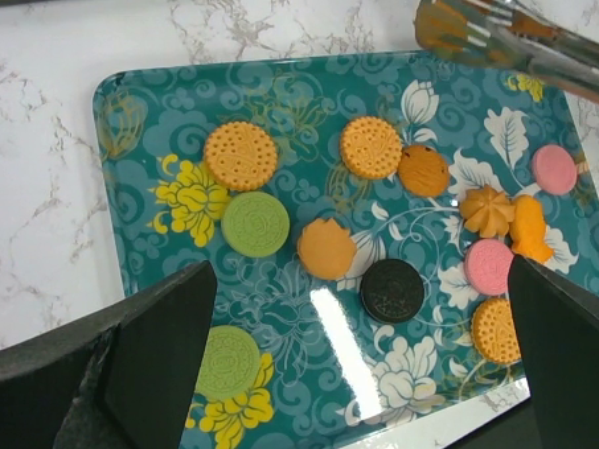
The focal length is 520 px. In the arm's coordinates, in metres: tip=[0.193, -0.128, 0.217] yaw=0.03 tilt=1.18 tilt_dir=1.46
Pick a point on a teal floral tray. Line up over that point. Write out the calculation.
Teal floral tray: pixel (146, 134)
Where the gripper would land: (257, 318)
Offset right in the image: about -0.080 m
Offset up in the image: about 0.117 m
Image right, in the arm's axes = (cos(yaw), sin(yaw)) = (cos(0.03), sin(0.03)) = (1.000, 0.030)
Image up, in the arm's axes = (-sin(yaw), cos(yaw)) = (-0.030, 1.000)
Move = offset right * image right + offset up * image up = -0.080 * (1.000, 0.030) + 0.117 * (-0.030, 1.000) = (-0.084, 0.115) m
New position = tip + move = (0.193, -0.128) + (-0.084, 0.115) = (0.109, -0.013) m
Length of the move = sqrt((-0.084)^2 + 0.115^2) = 0.142 m
Lined up to begin with (within 0.02 m)? 0.142 >= 0.02, so no
